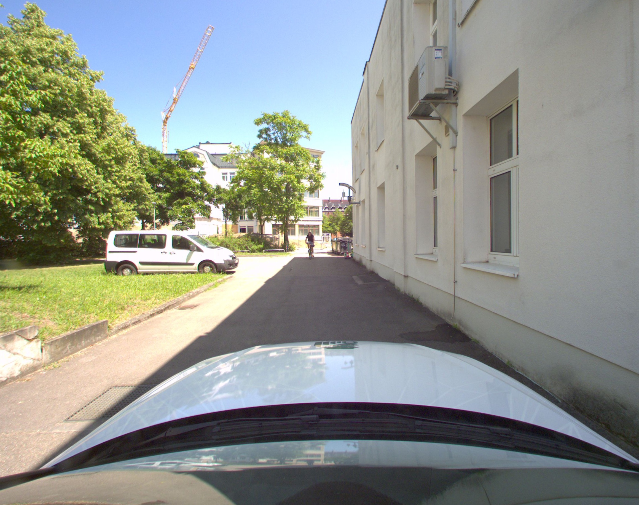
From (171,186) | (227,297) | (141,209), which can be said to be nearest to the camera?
(227,297)

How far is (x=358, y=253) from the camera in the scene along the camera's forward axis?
14935 mm

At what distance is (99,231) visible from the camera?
1614 cm

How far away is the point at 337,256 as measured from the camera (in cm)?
2047

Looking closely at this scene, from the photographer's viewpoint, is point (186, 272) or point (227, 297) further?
point (186, 272)

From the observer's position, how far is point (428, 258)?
5.18 m

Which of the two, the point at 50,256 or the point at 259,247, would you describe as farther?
the point at 259,247

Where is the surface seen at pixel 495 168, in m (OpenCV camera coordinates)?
(2.61, -1.23, 3.76)

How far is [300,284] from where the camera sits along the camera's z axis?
8.74m

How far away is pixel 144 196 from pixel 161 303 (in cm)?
2165

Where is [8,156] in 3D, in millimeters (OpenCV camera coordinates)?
(-5486, -1683, 4956)

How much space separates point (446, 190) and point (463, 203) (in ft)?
1.67

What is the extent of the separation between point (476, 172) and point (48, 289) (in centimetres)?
886

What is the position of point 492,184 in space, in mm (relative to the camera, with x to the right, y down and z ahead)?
(2756, -1066, 4049)

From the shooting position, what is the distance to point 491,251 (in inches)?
155

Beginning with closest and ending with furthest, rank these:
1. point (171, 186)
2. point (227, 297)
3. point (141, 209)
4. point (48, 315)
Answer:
point (48, 315), point (227, 297), point (141, 209), point (171, 186)

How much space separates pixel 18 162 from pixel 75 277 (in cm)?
592

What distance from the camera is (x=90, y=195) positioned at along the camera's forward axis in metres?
15.8

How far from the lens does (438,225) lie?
189 inches

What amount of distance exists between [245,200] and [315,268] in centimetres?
1831

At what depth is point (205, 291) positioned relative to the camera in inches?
324

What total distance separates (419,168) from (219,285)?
7104mm

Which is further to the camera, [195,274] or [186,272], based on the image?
[186,272]
